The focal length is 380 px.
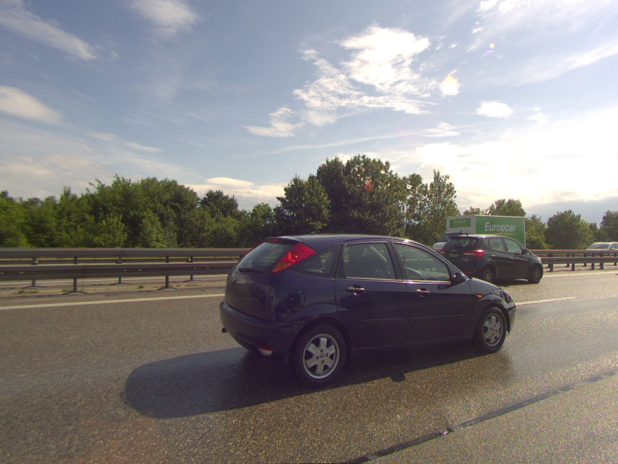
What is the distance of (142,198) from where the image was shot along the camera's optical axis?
174 feet

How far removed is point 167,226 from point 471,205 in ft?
175

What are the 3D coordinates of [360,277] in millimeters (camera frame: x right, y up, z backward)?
(546, -455, -3973)

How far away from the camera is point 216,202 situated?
72.2 m

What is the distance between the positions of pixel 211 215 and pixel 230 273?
58336 mm

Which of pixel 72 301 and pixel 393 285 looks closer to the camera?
pixel 393 285

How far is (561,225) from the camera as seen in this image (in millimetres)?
64533

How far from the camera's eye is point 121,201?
173ft

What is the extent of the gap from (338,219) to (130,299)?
117 ft

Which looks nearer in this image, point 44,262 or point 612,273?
point 44,262

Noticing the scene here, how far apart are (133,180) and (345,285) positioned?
213 feet

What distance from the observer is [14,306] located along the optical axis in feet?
23.3

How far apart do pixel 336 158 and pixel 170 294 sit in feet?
128

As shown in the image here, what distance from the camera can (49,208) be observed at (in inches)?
1862

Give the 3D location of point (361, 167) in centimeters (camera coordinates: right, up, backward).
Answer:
(679, 795, -4872)

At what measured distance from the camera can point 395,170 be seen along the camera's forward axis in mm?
47166

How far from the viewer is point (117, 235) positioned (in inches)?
1753

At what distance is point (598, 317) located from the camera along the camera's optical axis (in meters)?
7.15

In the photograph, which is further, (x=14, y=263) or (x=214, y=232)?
(x=214, y=232)

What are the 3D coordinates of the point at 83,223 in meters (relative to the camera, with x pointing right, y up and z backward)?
(-27.22, 1.03, -47.07)

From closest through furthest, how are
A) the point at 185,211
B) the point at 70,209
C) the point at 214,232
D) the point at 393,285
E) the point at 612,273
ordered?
the point at 393,285
the point at 612,273
the point at 214,232
the point at 70,209
the point at 185,211

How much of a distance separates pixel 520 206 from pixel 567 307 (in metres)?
56.2

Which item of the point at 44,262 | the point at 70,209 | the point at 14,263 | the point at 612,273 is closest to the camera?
the point at 14,263
